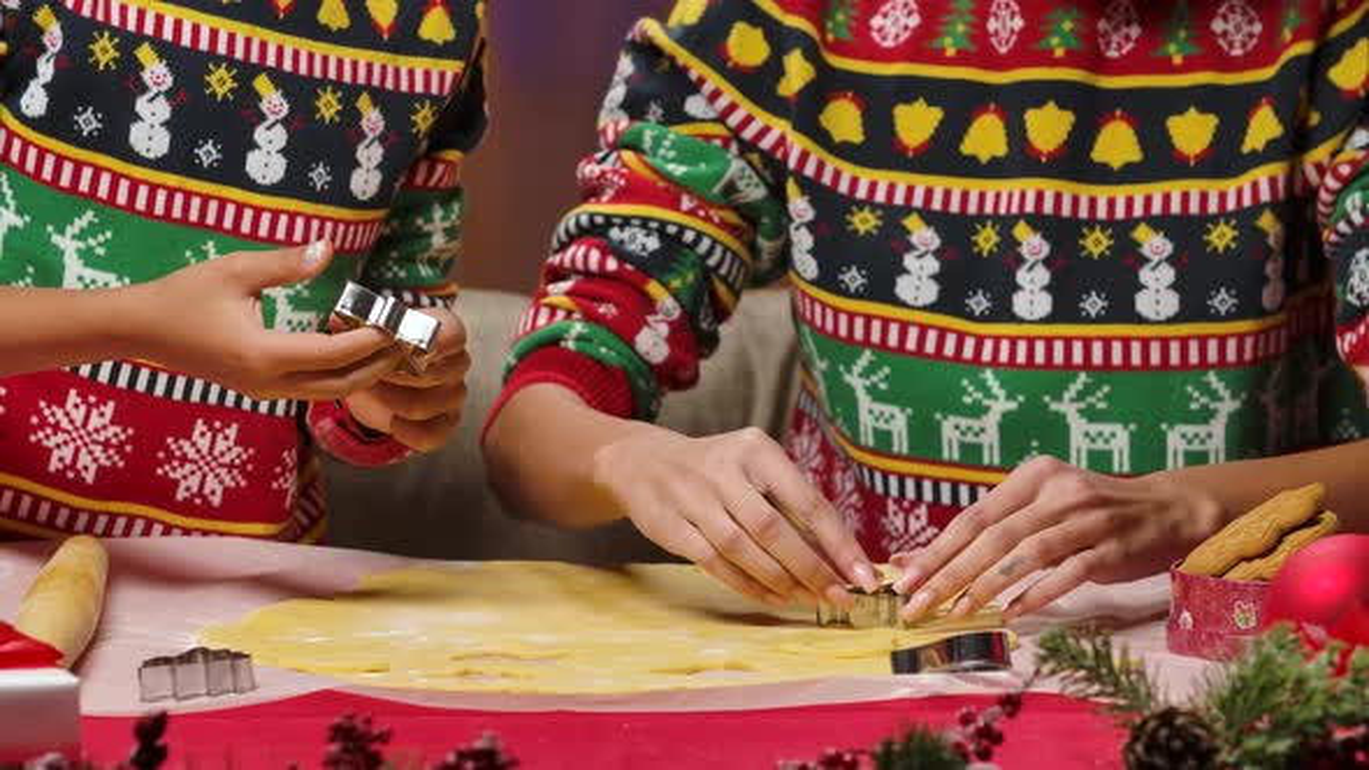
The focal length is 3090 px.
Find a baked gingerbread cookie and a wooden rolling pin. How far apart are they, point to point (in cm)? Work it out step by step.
Baked gingerbread cookie: pixel (1263, 536), depth: about 170.4 cm
Wooden rolling pin: pixel (66, 599), depth: about 170.0 cm
Difference across the image: about 66.1 cm
Depth difference = 170.4 - 170.0 = 0.4 cm
Straight-line distance = sqrt(difference across the image^2 + depth difference^2) = sqrt(66.1^2 + 0.4^2) = 66.1 cm
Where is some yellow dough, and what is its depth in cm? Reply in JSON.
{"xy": [558, 632], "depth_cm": 178.8}
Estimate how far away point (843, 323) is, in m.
2.26
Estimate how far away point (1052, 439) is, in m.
2.22
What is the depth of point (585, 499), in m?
2.08
